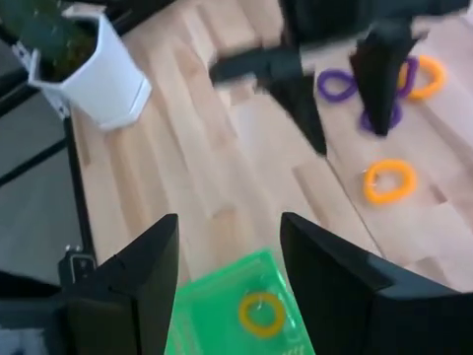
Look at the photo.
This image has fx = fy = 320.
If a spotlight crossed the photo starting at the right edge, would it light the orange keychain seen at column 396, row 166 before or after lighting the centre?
Before.
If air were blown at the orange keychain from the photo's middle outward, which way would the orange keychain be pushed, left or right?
Right.
